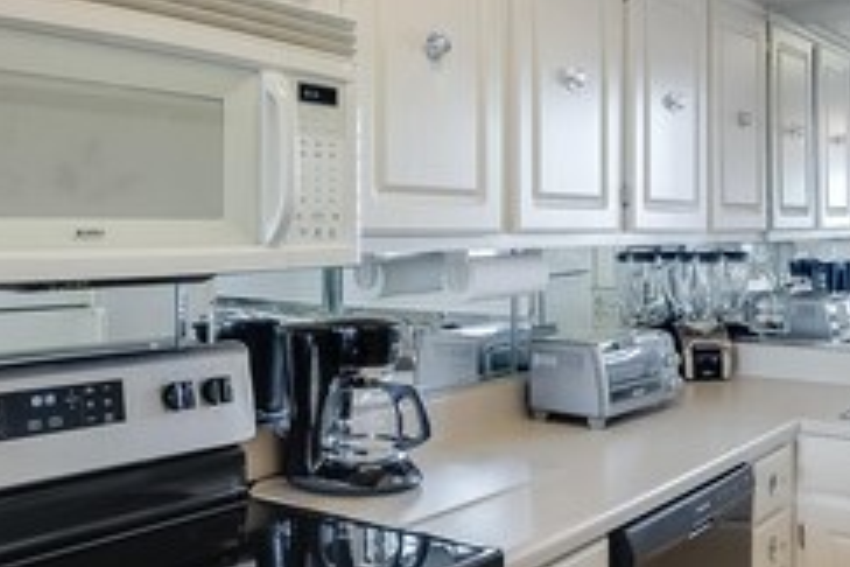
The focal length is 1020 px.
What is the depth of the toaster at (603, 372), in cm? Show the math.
Endpoints: (526, 387), (681, 375)
Real size: about 37.9 cm
Size in pixels = sqrt((681 - 526)^2 + (387 - 375)^2) = 155 px
Depth = focal length * real size / size in pixels = 1020 * 37.9 / 155 = 249.4 cm
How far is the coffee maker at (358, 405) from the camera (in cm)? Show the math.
Endpoints: (357, 317), (357, 494)
Real size: about 32.3 cm
Size in pixels = 494 - 317 = 177 px
Depth = focal length * real size / size in pixels = 1020 * 32.3 / 177 = 186.1 cm
